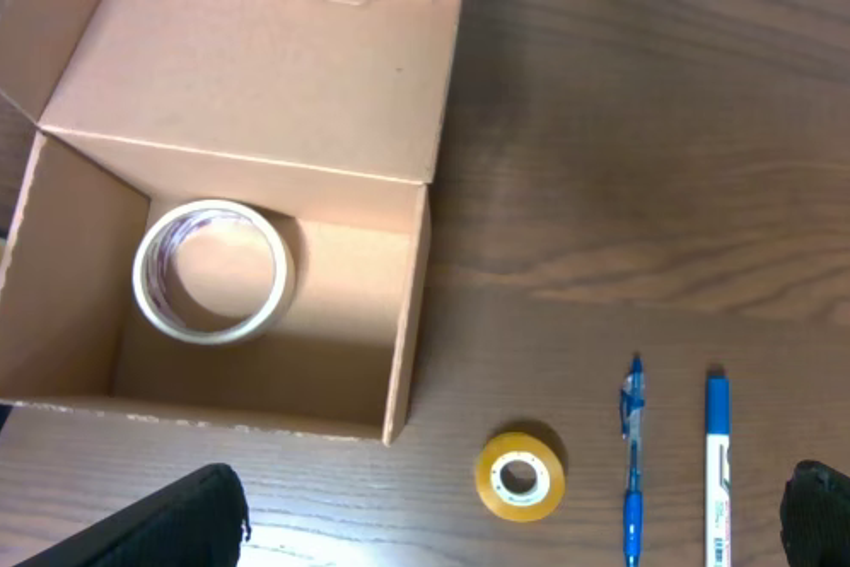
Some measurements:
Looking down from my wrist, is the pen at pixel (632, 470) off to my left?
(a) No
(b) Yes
(a)
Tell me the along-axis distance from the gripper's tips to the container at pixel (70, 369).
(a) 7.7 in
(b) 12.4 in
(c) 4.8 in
(a)
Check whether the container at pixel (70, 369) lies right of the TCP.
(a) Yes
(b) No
(b)
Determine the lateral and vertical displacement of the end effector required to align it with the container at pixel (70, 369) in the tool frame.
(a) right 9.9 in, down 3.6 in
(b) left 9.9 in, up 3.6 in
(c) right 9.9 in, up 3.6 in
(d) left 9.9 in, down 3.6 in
(d)
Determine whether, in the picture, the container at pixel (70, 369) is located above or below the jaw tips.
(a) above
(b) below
(a)
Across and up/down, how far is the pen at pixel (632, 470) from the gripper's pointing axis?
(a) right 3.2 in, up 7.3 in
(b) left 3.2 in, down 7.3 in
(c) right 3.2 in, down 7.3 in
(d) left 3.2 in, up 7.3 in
(c)
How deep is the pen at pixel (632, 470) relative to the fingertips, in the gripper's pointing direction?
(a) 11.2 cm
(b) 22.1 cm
(b)
